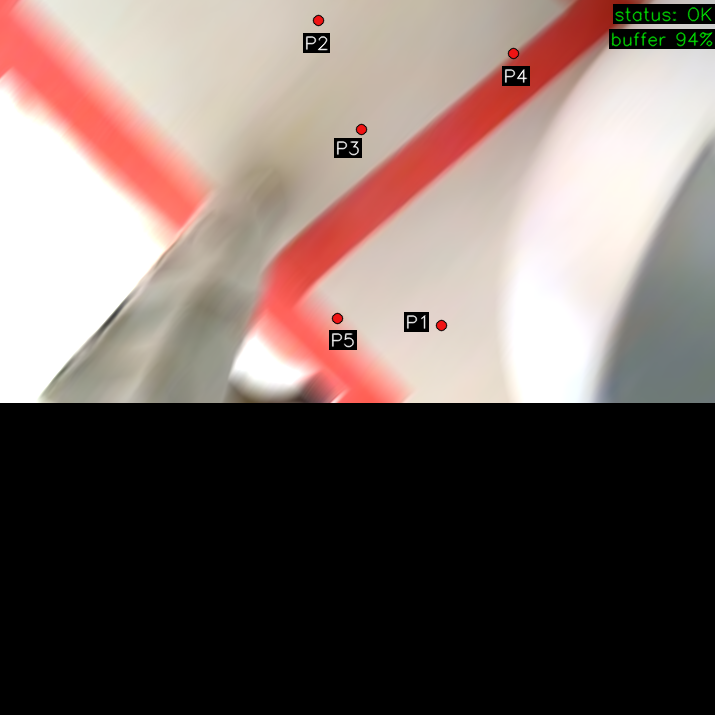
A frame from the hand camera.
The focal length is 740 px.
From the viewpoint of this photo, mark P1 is 15.3 centimetres away.
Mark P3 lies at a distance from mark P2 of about 2.0 centimetres.
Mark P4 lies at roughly 13.6 centimetres from the camera.
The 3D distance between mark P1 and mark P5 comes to 2.3 centimetres.
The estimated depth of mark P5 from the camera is 14.5 centimetres.
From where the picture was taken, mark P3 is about 13.3 centimetres away.
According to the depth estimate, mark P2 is 12.6 centimetres from the camera.
